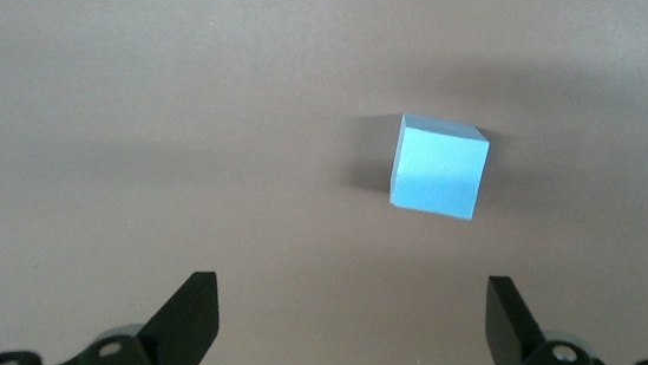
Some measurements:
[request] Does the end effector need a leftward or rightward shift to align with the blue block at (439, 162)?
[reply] right
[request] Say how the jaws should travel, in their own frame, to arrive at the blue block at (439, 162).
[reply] right by 2.0 inches, up by 1.0 inches, forward by 6.4 inches
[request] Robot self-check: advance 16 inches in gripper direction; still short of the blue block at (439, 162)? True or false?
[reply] false
